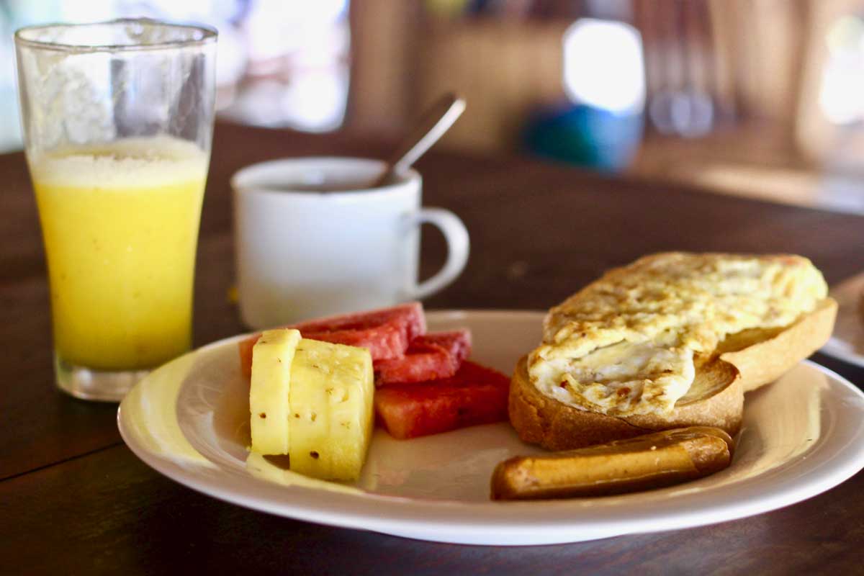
Question: Work out how long the tall drinking glass located at (118, 189) is.
[1] 20.7 cm [2] 14.4 cm [3] 42.9 cm [4] 29.8 cm
Answer: [2] 14.4 cm

Question: Roughly how long would you say the white ceramic mug is?
[1] 6.8 cm [2] 10.0 cm
Answer: [2] 10.0 cm

Question: What gripper opening do I need for the white ceramic mug?
[1] 6.7 cm [2] 12.2 cm [3] 3.7 cm [4] 22.1 cm
Answer: [1] 6.7 cm

Question: What gripper opening do I need for the tall drinking glass located at (118, 189)?
[1] 6.4 cm [2] 2.0 cm [3] 1.1 cm [4] 3.6 cm
Answer: [1] 6.4 cm

Question: What depth would a depth sensor at the camera report for the white ceramic mug?
[1] 66.0 cm [2] 156.7 cm [3] 101.7 cm
Answer: [1] 66.0 cm

Question: How far away from the viewer does the tall drinking glass located at (118, 189) sit?
[1] 118.5 cm [2] 57.9 cm
Answer: [2] 57.9 cm

